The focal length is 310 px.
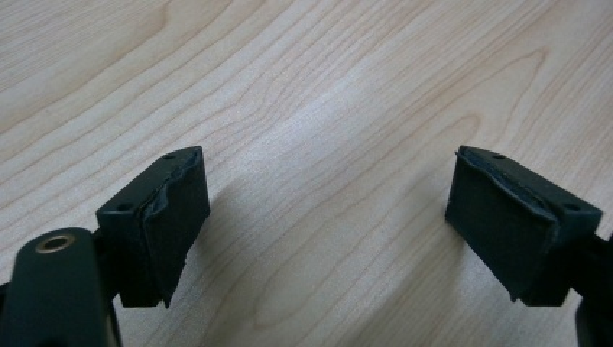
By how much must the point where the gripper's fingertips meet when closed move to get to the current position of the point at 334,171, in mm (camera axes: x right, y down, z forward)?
(0, -7, -2)

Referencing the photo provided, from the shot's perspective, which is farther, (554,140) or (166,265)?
(554,140)

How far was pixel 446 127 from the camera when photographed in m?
0.118

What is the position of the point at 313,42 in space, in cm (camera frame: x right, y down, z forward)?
(0.3, -5.6, 13.4)

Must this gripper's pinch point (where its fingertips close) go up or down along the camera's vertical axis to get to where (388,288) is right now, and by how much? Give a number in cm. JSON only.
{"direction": "down", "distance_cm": 2.9}

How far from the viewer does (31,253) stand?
0.198 feet

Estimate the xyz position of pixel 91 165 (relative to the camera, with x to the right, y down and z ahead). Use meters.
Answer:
(-0.076, -0.003, 0.111)

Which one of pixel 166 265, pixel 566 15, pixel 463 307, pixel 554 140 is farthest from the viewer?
pixel 566 15

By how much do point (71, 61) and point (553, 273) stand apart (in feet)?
0.574

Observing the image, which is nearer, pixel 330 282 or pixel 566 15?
pixel 330 282

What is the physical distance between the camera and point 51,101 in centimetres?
12.1

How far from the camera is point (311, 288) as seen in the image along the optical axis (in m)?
0.096

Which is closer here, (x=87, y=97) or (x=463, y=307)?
(x=463, y=307)

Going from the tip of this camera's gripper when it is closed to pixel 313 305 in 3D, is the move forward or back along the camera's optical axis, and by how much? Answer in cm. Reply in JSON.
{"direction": "back", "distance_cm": 1.8}

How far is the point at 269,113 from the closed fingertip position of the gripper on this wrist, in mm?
39

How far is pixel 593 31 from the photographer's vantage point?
0.138 meters

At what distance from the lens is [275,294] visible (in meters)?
0.095

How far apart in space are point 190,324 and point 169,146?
61mm

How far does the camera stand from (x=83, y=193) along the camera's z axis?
0.350 ft

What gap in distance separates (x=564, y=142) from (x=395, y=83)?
0.066 meters

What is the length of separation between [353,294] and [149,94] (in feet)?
0.347

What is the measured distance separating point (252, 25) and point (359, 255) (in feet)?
0.353

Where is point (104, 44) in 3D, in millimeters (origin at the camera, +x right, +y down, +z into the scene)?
(-86, -55, 133)

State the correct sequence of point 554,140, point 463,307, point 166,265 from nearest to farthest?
point 166,265, point 463,307, point 554,140

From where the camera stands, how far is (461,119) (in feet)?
0.391

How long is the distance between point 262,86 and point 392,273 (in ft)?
0.277

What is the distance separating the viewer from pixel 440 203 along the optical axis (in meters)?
0.106
